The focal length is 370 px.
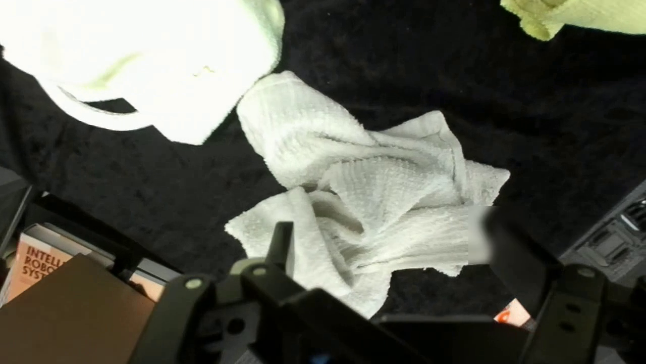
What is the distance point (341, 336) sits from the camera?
0.267 ft

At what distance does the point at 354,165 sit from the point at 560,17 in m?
0.135

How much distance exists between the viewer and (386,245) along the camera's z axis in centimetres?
27.5

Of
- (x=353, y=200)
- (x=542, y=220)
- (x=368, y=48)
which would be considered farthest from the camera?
(x=542, y=220)

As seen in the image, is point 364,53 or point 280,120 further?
point 364,53

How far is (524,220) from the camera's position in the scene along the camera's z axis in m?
0.291

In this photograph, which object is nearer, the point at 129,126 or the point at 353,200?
the point at 353,200

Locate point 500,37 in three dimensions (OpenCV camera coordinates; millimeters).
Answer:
(119, -99, 251)

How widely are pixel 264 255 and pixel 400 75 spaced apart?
0.522ft

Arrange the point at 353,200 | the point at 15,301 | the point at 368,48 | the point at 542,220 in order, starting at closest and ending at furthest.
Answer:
the point at 353,200 < the point at 368,48 < the point at 542,220 < the point at 15,301

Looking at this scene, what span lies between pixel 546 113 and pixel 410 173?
0.363ft

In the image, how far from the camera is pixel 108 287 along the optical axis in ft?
2.461

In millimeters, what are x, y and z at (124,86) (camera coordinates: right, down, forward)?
(-146, -71, 270)

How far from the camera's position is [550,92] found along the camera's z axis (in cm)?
25.8

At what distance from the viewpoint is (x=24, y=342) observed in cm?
58.7

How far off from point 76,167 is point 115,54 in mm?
127

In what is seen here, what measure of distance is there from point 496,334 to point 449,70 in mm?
212

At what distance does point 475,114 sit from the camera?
0.269m

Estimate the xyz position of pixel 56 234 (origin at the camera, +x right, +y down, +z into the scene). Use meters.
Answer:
(-0.574, 0.108, 0.793)

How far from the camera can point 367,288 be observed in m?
0.300

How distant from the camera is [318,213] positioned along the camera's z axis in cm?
25.7

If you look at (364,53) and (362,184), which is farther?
(364,53)

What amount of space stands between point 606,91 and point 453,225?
139 mm
